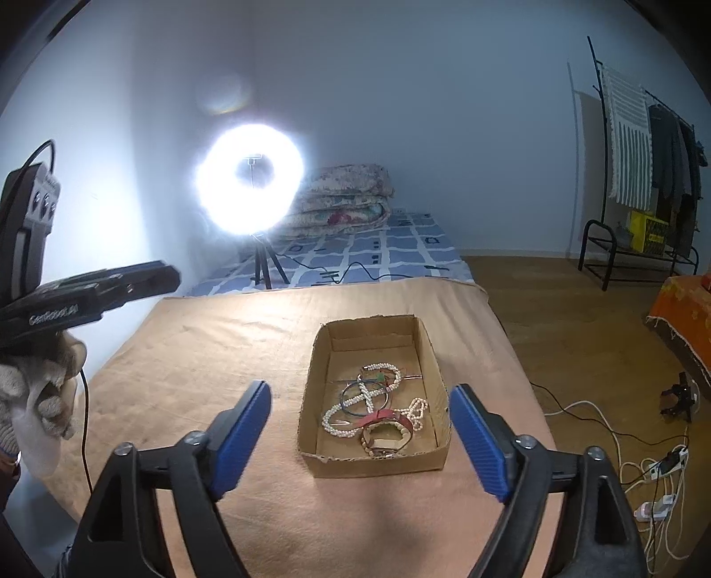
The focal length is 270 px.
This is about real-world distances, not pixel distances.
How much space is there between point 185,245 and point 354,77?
4.516ft

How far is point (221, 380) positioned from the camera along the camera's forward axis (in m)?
0.458

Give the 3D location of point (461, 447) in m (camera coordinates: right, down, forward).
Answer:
(0.135, 0.178, 0.305)

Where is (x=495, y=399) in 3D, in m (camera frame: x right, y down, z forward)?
(0.211, 0.136, 0.365)

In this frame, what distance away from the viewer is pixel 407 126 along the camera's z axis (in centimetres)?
137.8

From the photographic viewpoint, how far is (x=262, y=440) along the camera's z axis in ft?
1.127

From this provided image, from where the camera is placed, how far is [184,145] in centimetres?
79.3

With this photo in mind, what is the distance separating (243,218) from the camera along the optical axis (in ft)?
2.329

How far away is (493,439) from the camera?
0.071 metres

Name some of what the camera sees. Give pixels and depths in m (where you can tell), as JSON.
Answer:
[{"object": "tan blanket-covered bed", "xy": [213, 356], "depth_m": 0.525}, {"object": "beige beaded bracelet", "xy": [387, 443]}, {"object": "tripod", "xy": [261, 265]}]

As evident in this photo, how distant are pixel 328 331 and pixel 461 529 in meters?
0.375

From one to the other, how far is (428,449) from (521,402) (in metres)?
0.175

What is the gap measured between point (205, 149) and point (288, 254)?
64.8 cm

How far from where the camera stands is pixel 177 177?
2.621 ft

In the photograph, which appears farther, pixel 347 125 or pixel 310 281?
pixel 347 125

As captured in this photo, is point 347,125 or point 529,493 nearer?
point 529,493

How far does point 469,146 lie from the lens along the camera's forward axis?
139.3 cm

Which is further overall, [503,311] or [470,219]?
[470,219]
